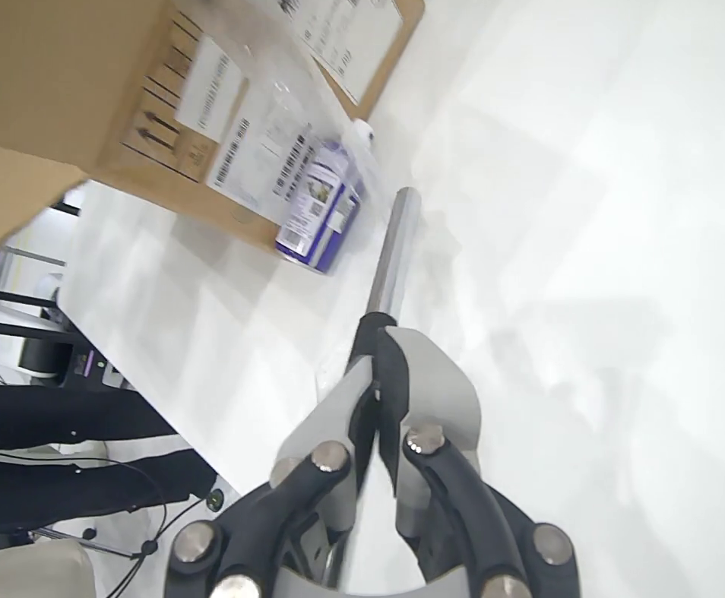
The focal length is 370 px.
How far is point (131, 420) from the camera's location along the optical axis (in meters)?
1.04

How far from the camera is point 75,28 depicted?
19.0 cm

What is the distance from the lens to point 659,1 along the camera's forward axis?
0.681 ft

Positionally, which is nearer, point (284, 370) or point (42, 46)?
point (42, 46)

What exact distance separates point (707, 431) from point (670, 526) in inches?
1.95

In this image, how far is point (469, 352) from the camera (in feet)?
0.76

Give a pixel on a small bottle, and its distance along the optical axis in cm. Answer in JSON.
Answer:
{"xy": [320, 213], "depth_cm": 29.1}

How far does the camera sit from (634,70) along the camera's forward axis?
209 mm

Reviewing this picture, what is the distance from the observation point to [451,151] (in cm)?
27.4

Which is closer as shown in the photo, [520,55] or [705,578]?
[705,578]

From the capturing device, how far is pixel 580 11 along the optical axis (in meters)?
0.24

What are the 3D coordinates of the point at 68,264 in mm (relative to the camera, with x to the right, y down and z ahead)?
(-564, -62, 728)

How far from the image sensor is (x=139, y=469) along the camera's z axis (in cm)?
89.2

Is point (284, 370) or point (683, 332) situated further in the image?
point (284, 370)

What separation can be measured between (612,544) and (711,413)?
3.26 inches

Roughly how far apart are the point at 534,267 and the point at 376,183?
0.15 meters

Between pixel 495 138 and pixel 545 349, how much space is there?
14.9 centimetres

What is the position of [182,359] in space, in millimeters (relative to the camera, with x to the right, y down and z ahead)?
(-208, 75, 425)
